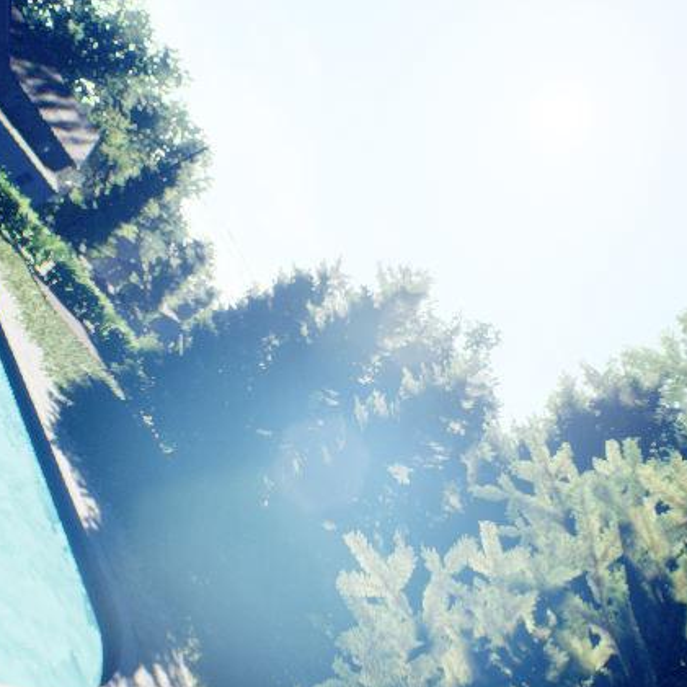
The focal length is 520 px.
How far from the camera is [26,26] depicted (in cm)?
5818

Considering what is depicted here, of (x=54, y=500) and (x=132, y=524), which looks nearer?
(x=54, y=500)

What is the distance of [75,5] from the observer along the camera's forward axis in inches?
3151

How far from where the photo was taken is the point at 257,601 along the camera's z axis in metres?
19.3

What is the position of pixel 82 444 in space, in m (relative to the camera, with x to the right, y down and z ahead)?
(-6.70, 2.69, 13.71)

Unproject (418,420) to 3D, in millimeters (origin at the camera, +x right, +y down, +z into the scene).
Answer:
(2856, 2968, 19331)

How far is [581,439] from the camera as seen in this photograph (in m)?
16.3

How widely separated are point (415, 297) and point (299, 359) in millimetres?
5887

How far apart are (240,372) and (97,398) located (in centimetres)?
538

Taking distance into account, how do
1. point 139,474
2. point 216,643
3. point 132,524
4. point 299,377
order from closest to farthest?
point 216,643 → point 132,524 → point 139,474 → point 299,377

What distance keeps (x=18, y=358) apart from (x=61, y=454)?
13.0ft

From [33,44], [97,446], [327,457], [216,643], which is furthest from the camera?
[33,44]

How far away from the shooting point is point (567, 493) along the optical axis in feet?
21.4

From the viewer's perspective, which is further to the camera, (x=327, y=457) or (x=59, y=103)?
(x=59, y=103)

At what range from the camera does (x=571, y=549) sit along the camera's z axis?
393cm

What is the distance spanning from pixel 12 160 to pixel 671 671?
210 ft

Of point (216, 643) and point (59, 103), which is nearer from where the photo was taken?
point (216, 643)

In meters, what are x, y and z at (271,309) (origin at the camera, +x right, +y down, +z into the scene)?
(-3.48, -1.54, 26.27)

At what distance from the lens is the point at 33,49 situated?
58.5 m

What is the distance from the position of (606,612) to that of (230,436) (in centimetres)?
1933

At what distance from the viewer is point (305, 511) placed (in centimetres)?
1829

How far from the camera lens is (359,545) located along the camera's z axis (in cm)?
434

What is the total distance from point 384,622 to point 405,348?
36500mm
